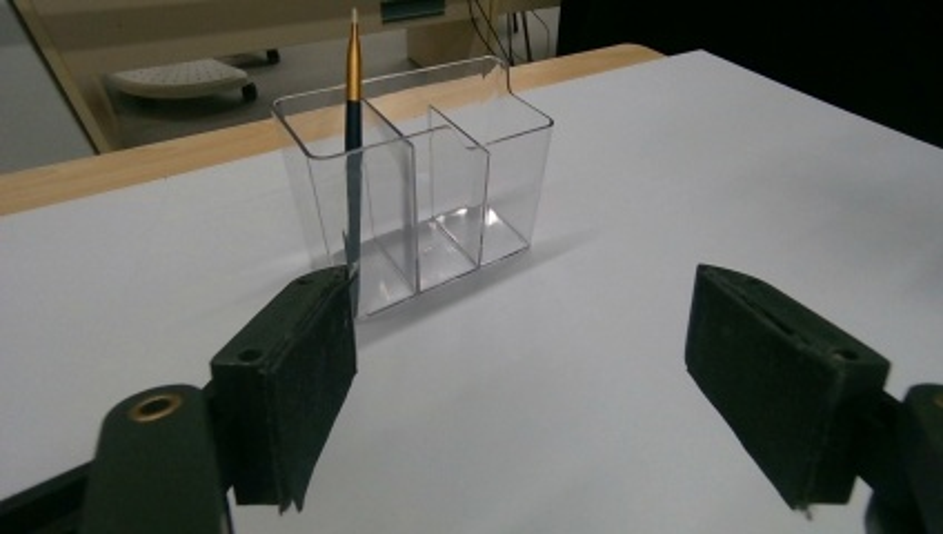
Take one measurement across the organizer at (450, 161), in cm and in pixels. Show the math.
Physical size ≈ 11.3 cm
Edges: (403, 74), (450, 278)
Size in pixels = √((450 − 403)² + (278 − 74)²) = 209 px
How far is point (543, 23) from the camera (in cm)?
200.6
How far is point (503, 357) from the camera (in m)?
0.246
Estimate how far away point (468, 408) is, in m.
0.223
